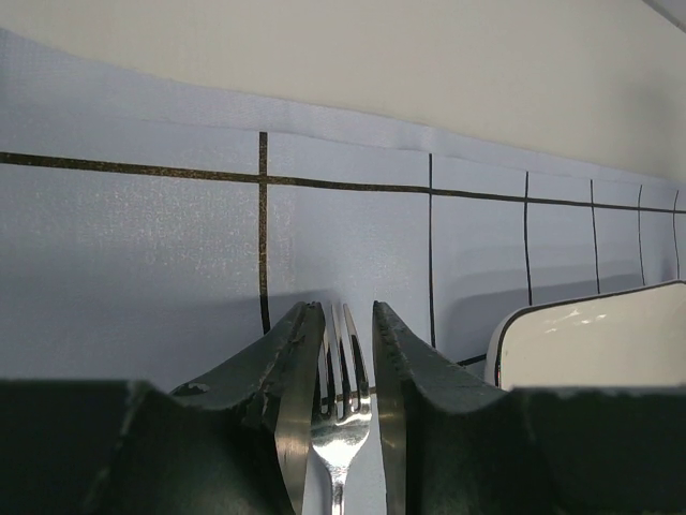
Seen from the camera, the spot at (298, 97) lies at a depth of 0.158 meters.
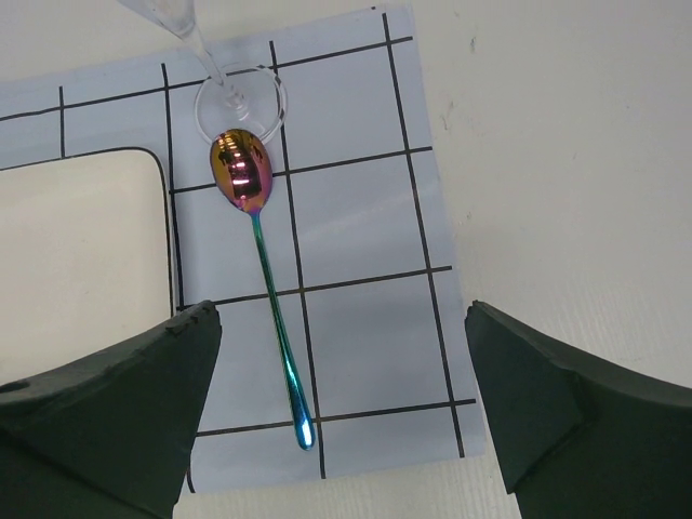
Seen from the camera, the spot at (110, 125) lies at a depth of 0.309 meters.
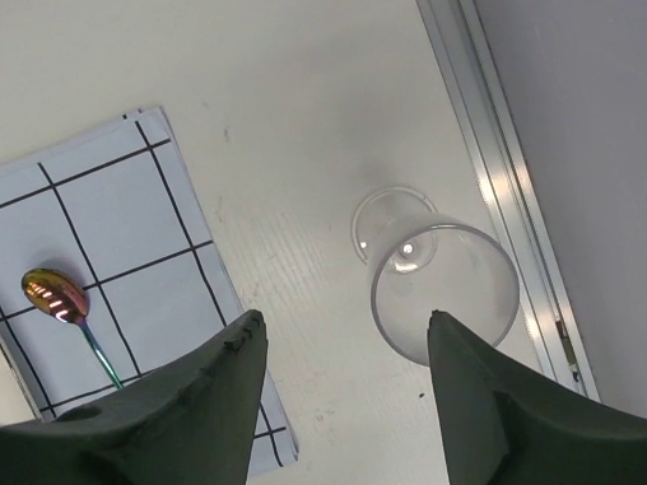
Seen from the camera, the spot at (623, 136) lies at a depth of 0.244 meters.
